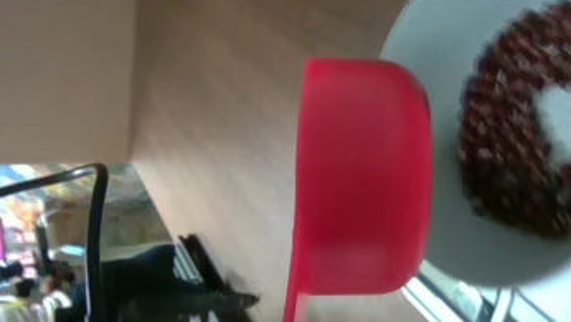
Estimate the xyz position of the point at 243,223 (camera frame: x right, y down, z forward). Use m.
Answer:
(-0.046, 0.069, 0.586)

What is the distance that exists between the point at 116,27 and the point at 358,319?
72.6cm

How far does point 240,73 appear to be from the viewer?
0.575 m

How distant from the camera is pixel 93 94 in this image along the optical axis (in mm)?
973

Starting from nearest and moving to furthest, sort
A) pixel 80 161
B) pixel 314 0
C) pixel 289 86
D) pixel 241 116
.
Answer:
pixel 314 0, pixel 289 86, pixel 241 116, pixel 80 161

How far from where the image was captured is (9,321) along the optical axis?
70.33 inches

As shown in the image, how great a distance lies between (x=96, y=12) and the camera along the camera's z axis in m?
0.916

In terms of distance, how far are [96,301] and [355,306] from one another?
0.814ft

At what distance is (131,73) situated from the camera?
3.234ft

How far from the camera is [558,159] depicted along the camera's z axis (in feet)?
0.684

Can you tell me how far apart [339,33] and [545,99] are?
0.731 ft

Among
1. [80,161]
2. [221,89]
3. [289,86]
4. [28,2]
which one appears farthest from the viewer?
[80,161]

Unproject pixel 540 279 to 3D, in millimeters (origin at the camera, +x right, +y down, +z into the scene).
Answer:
(83, 38, 169)

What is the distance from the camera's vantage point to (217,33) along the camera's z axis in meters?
0.625

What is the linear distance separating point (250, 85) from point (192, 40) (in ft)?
0.597

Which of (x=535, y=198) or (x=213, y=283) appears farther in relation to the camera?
(x=213, y=283)

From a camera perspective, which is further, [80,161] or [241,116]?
[80,161]

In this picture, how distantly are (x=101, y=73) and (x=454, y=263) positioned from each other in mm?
872

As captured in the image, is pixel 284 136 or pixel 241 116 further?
pixel 241 116

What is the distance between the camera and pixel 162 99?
32.75 inches

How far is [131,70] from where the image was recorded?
98.3 centimetres

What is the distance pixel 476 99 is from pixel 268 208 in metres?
0.322

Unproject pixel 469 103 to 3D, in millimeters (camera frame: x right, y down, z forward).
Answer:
(83, -26, 241)
